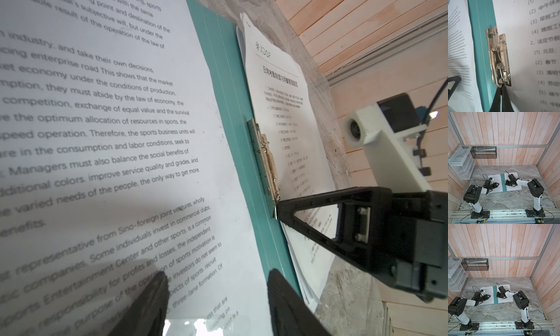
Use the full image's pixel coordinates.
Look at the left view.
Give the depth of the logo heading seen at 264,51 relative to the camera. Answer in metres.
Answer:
Depth: 0.274 m.
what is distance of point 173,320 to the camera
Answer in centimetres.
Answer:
The camera is 9.6 cm from point 173,320.
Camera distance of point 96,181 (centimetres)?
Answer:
8.4 cm.
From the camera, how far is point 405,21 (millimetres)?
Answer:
About 551 mm.
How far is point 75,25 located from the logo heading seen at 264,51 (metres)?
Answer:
Straight line: 0.242 m.
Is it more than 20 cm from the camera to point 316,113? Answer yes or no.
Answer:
Yes.
